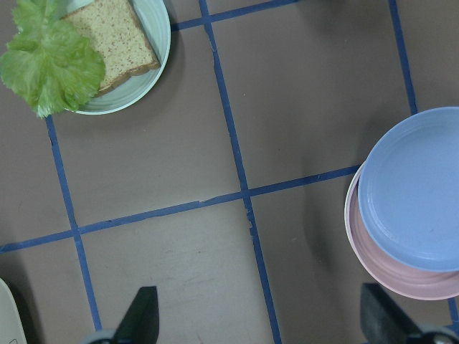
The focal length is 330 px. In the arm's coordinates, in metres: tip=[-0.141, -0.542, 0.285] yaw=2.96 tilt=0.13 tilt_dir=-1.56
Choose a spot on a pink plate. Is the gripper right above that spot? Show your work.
Pink plate: pixel (410, 282)
Going straight down, the gripper lands at: (248, 217)
Offset right in the picture ≈ 0.209 m
Offset up in the picture ≈ -0.088 m
Picture right, in the arm's axes = (cos(yaw), sin(yaw)) = (cos(2.96), sin(2.96)) = (-0.984, 0.181)
Picture up, in the arm's axes = (-sin(yaw), cos(yaw)) = (-0.181, -0.984)
Move = offset right × picture right + offset up × picture up = 0.209 × (-0.984, 0.181) + (-0.088) × (-0.181, -0.984) = (-0.190, 0.124) m
Goal = tip + move = (-0.141, -0.542) + (-0.190, 0.124) = (-0.331, -0.418) m
Length of the move = √((-0.190)² + 0.124²) = 0.227 m
Lined up (within 0.02 m)? 0.227 ≥ 0.02, so no
